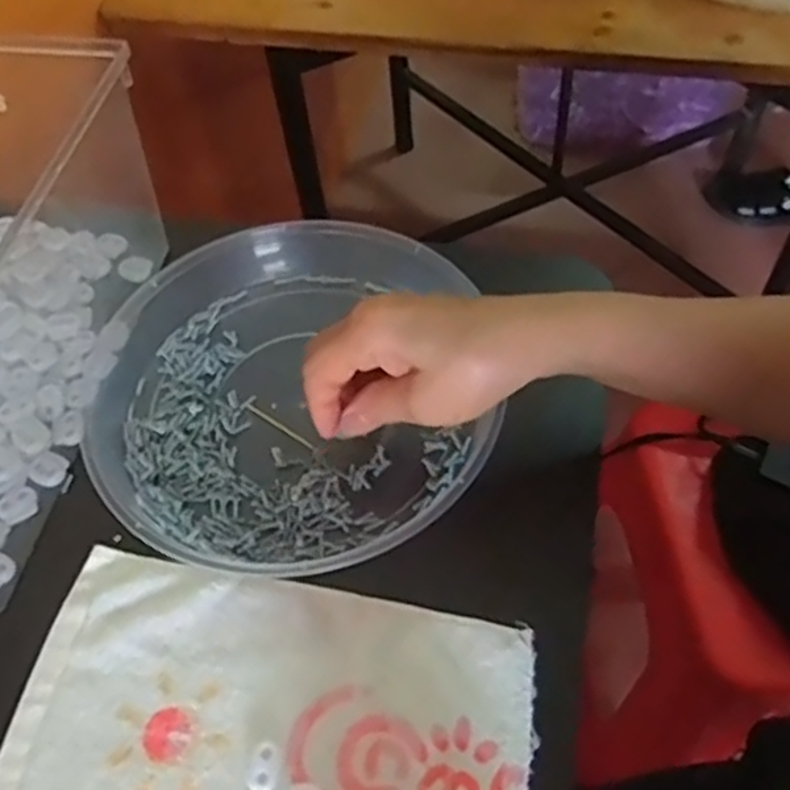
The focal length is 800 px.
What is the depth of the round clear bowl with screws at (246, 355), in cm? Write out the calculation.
Opposite edges: (83, 415), (505, 415)
Actual span ≈ 24.2 cm
Apparent span = 505 - 83 = 422 px
Distance = focal length · actual span / apparent span = 800 · 24.2 / 422 = 45.9 cm
